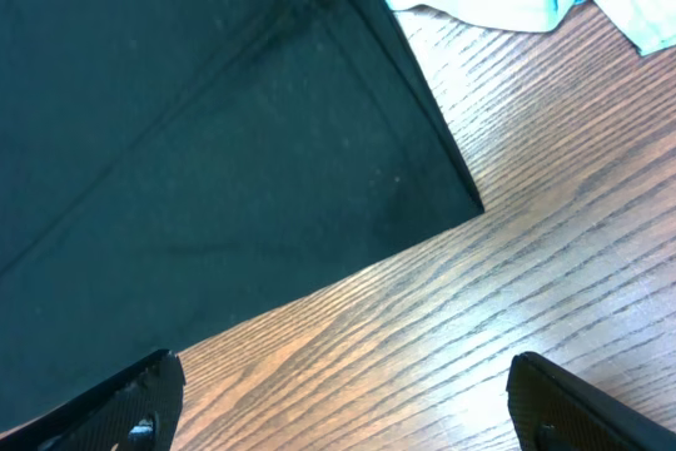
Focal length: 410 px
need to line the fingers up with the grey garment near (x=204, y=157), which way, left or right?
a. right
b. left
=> b.
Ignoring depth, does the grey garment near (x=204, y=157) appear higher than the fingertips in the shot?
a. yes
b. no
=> a.
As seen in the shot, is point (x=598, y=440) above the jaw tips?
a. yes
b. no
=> b.
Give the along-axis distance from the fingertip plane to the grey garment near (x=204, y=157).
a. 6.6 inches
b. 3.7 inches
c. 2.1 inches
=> a.
